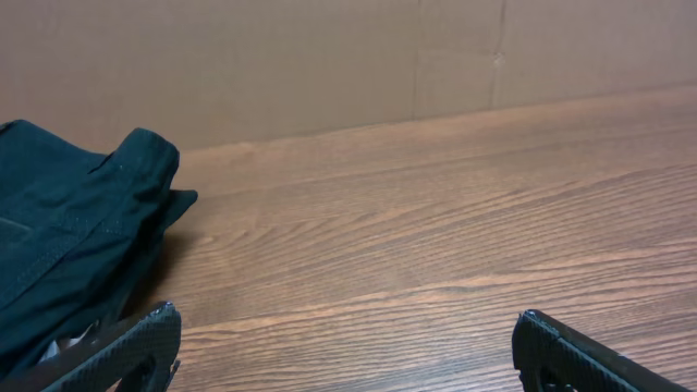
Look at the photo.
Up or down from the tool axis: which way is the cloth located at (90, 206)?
Down
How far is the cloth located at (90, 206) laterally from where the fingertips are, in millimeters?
Left 191 mm
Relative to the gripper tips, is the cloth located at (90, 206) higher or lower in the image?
Higher
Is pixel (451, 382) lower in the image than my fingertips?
Yes
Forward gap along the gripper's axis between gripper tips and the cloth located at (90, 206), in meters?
About 0.158 m
